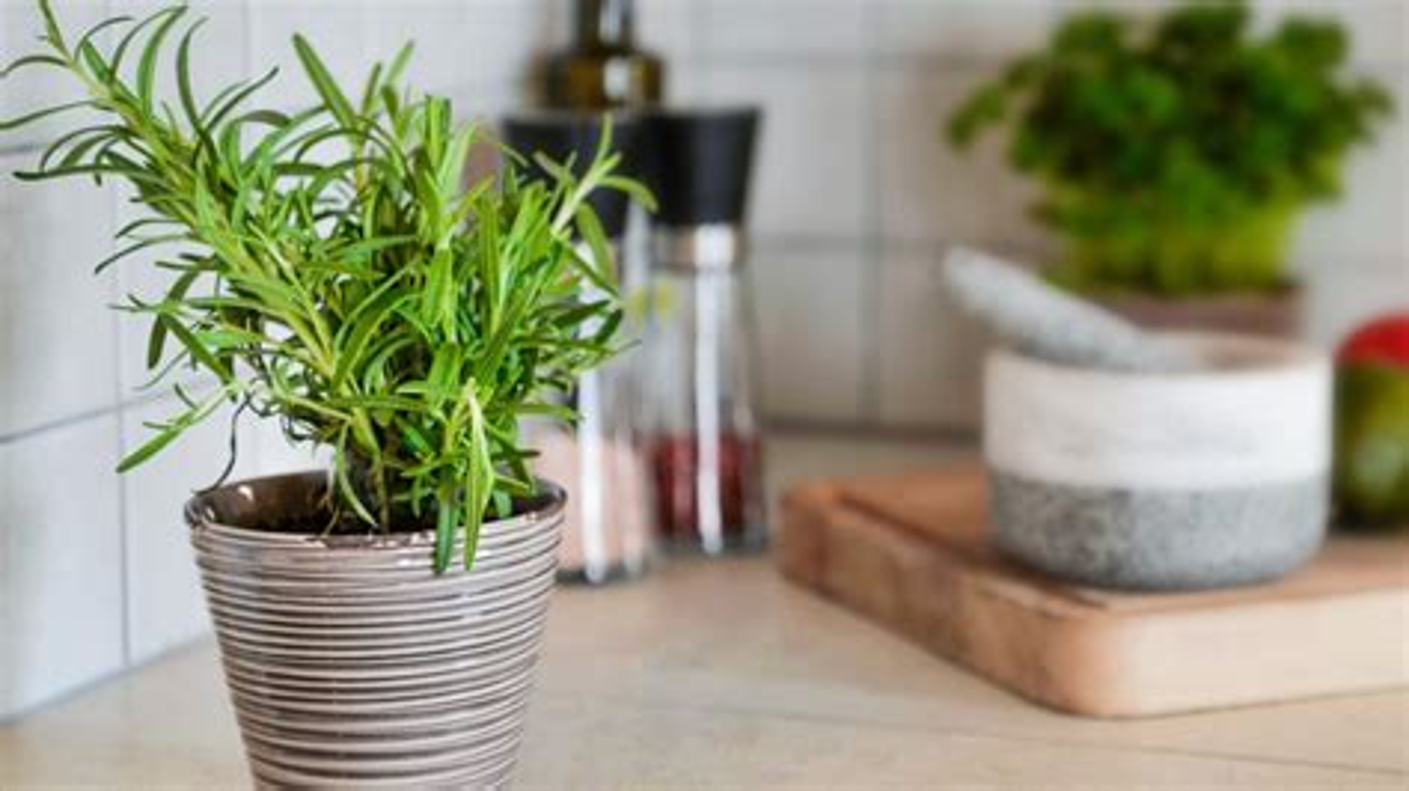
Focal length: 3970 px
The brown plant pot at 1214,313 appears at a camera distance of 190.5cm.
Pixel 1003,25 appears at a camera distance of 200.5cm.
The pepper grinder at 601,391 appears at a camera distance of 171.2cm.
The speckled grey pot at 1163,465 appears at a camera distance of 154.3cm.
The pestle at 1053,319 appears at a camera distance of 157.3cm.
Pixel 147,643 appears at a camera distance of 155.0cm.
